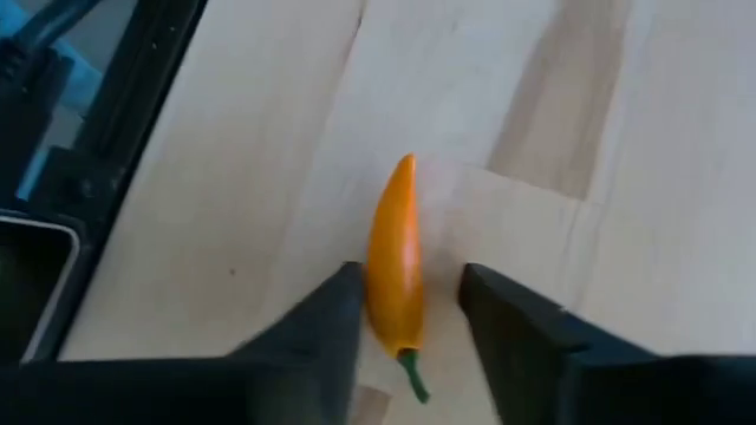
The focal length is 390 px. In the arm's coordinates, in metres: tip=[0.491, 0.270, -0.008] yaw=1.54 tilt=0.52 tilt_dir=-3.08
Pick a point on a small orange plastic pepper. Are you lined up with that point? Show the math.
Small orange plastic pepper: at (396, 266)
Spot straight below the gripper: (422, 278)
Error right in the picture ≈ -0.007 m
Error up in the picture ≈ 0.004 m
Picture right, in the arm's axes = (cos(yaw), sin(yaw)) = (cos(1.54), sin(1.54)) = (0.031, 1.000)
Picture up, in the arm's axes = (-sin(yaw), cos(yaw)) = (-1.000, 0.031)
Move = error right × picture right + error up × picture up = -0.007 × (0.031, 1.000) + 0.004 × (-1.000, 0.031) = (-0.004, -0.007) m
Goal = tip + move = (0.491, 0.270) + (-0.004, -0.007) = (0.487, 0.263) m
Distance to move = √((-0.004)² + (-0.007)²) = 0.008 m
Lined up (within 0.02 m)? 0.008 < 0.02, so yes
